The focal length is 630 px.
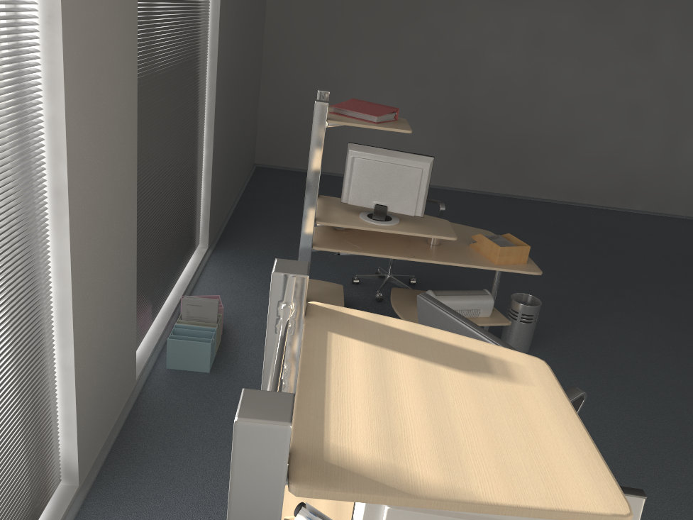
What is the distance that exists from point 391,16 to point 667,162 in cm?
408

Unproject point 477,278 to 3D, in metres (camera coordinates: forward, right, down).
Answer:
(5.51, 1.15, 0.16)

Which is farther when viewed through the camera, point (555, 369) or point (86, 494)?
point (555, 369)

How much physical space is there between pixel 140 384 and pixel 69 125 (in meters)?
1.73

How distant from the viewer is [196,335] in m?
3.70

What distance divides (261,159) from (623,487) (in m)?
7.35

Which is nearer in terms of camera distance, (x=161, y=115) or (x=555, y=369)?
(x=161, y=115)

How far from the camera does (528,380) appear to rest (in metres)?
1.14

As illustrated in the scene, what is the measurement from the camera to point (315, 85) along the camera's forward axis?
7774 mm

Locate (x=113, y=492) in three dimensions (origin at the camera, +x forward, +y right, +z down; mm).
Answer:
(2720, -1002, 999)

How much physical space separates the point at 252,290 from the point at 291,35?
407 centimetres

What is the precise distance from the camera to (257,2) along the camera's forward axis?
663 cm

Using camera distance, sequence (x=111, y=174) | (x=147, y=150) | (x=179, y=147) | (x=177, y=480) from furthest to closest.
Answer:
(x=179, y=147) > (x=147, y=150) > (x=177, y=480) > (x=111, y=174)

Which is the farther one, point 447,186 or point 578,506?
point 447,186

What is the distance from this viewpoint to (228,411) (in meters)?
3.34

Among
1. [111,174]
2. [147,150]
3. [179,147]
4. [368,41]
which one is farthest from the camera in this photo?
[368,41]

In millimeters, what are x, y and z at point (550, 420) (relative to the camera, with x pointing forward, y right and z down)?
(1030, 335, 263)

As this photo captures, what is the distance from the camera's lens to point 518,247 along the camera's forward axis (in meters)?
3.80

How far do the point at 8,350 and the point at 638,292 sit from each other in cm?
523

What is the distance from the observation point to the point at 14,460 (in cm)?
216

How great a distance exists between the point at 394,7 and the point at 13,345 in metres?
6.52

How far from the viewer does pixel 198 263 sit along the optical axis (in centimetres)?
493

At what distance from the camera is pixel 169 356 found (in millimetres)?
3605
